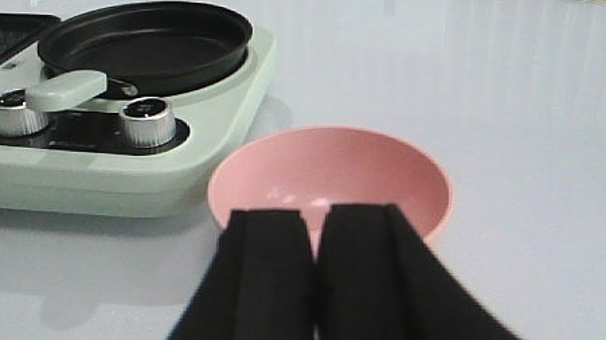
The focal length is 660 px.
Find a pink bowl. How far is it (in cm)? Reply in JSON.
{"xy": [308, 170], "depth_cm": 41.3}
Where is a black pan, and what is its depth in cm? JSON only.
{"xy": [159, 49], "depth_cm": 55.5}
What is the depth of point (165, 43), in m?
0.565
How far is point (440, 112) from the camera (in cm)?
56.7
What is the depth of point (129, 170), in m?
0.381
